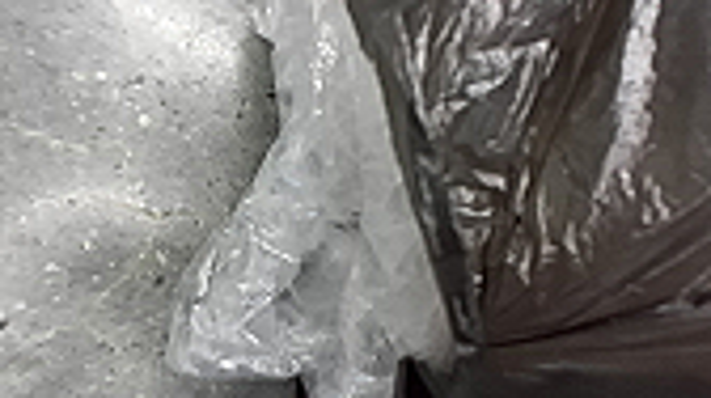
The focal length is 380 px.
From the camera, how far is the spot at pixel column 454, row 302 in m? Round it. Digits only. 0.10
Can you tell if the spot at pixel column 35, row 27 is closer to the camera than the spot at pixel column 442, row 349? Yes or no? No
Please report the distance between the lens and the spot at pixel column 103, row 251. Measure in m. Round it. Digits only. 0.19
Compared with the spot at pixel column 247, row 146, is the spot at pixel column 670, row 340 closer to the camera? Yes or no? Yes
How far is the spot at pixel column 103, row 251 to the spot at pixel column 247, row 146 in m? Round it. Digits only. 0.09
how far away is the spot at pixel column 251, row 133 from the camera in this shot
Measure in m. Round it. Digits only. 0.23
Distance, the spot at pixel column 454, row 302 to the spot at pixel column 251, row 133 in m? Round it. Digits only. 0.17
